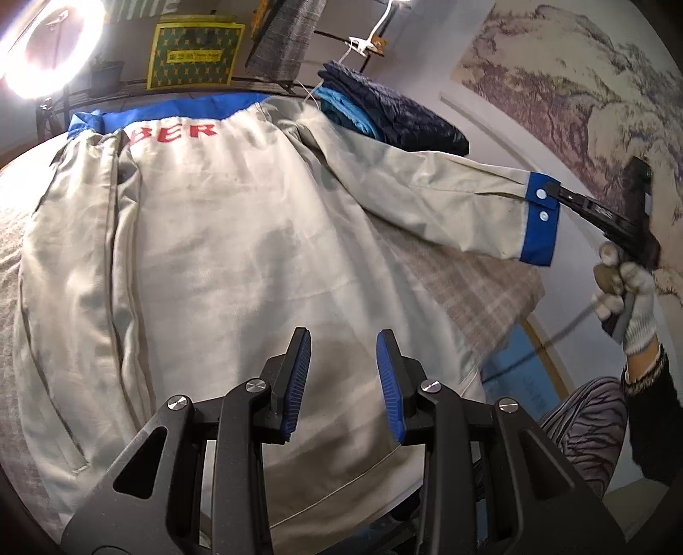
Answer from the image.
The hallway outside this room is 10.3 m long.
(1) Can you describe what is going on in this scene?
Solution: A pale garment with blue collar and cuff is spread out on a cloth-covered surface, with two dark gripper jaws in the foreground. On the right, a person's gloved hand holds a black device near the cuff of the outstretched sleeve. Folded dark and blue fabric, a ring light and a large wall picture are in the background.
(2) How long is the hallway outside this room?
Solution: The hallway outside this room is 10.3 m long.
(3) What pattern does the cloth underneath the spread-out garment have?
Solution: It has a plaid pattern of crossing light and darker bands.
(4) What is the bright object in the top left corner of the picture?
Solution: A glowing ring light
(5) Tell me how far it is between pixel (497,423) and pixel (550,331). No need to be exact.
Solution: Straight-line distance, pixel (497,423) to pixel (550,331): 125 cm.
